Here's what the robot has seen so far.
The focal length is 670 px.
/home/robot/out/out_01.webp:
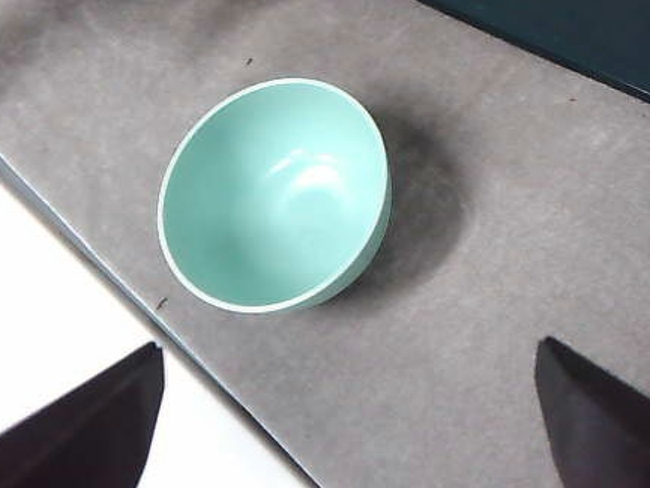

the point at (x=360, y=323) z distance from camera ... 13.6 inches
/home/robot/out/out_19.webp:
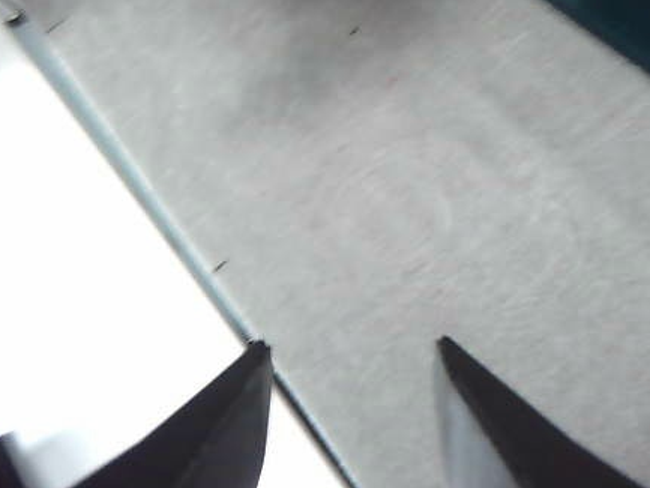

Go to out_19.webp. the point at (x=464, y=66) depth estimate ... 14.3 inches
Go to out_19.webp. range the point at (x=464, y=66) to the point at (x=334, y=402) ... 7.5 inches
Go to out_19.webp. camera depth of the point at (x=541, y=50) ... 13.9 inches
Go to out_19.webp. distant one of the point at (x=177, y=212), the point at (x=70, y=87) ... the point at (x=70, y=87)
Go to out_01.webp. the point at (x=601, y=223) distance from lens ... 12.4 inches
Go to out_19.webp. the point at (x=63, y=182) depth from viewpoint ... 16.3 inches
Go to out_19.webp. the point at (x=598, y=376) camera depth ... 11.7 inches
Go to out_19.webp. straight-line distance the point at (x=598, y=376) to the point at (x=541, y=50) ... 6.7 inches
